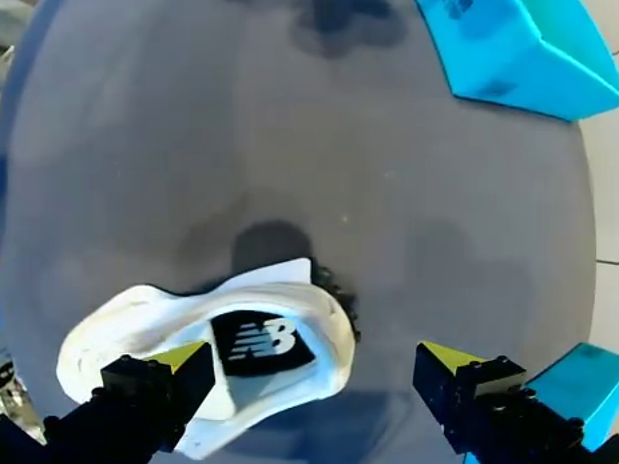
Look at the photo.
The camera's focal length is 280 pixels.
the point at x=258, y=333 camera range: 0.202 metres
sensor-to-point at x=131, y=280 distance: 0.228 metres
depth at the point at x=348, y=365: 0.142 metres
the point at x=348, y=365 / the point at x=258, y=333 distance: 0.085 metres
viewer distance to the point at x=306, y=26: 0.248 metres
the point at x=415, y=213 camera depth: 0.260 metres
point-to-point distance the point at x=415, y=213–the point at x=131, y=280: 0.282 metres
